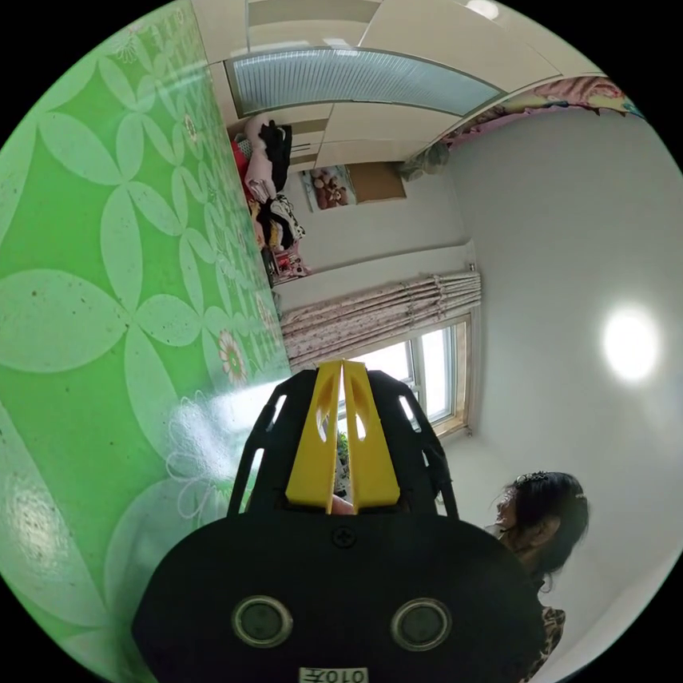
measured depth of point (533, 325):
1.9 m
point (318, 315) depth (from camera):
2.1 m
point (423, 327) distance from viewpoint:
2.5 m
